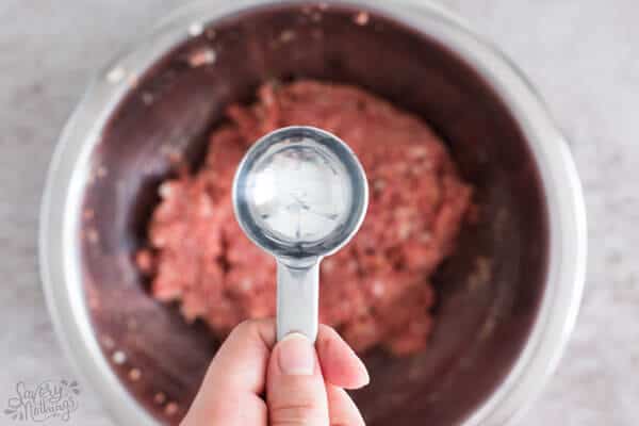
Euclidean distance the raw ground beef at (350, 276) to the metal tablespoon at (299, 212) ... 92 millimetres
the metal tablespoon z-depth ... 328 millimetres
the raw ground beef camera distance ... 413 millimetres
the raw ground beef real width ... 141 millimetres
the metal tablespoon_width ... 44 millimetres
